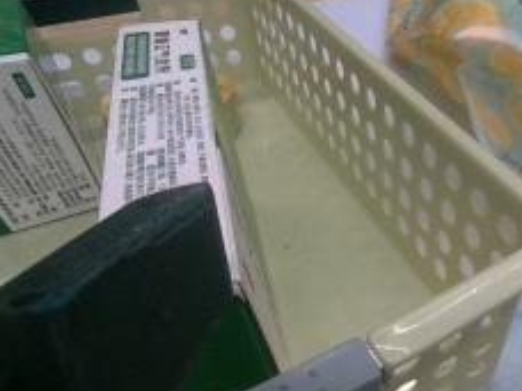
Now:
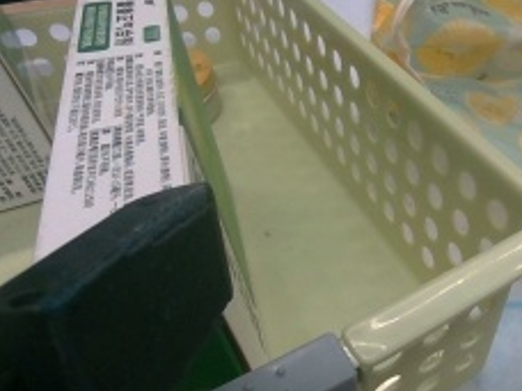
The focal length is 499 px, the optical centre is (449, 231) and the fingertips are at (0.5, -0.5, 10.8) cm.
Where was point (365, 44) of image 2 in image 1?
[381, 67]
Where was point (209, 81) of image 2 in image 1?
[231, 100]
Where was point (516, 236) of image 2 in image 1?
out of view
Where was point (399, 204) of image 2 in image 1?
[413, 219]
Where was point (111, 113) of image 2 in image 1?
[154, 136]
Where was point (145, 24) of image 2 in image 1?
[180, 52]
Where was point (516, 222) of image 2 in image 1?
out of view
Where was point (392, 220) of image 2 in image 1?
[406, 234]
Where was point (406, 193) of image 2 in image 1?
[420, 208]
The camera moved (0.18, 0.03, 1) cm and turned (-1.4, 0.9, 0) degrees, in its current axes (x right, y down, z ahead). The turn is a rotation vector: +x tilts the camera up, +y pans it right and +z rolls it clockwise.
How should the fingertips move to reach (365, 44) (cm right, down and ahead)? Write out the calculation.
Match in image 1: (381, 67)
Lens distortion: small
With the camera's turn undone = (381, 67) rotated by (1.4, -0.9, 0) degrees = (372, 53)
Shift in y = 53 - 44 = 9 px, too small to triangulate
Depth by eye ~ 18.5 cm
Right of the camera = (x - centre x) * depth / focal length = (365 - 449) * 18.5 / 499 = -3.1 cm
Down from the camera = (y - centre y) * depth / focal length = (44 - 231) * 18.5 / 499 = -6.9 cm
Offset = (right, down, depth) - fingertips = (-3.1, -6.9, 18.5) - (0.5, -0.5, 10.8) = (-3.6, -6.4, 7.7) cm
Between the fingers? no
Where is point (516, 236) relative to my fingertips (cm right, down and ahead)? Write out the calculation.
Match in image 1: out of view, so can't triangulate
Depth by eye ~ 12.1 cm
Right of the camera = (x - centre x) * depth / focal length = (516 - 449) * 12.1 / 499 = 1.6 cm
Down from the camera = (y - centre y) * depth / focal length = (236 - 231) * 12.1 / 499 = 0.1 cm
Offset = (right, down, depth) - fingertips = (1.6, 0.1, 12.1) - (0.5, -0.5, 10.8) = (1.1, 0.6, 1.3) cm
Between the fingers? maybe
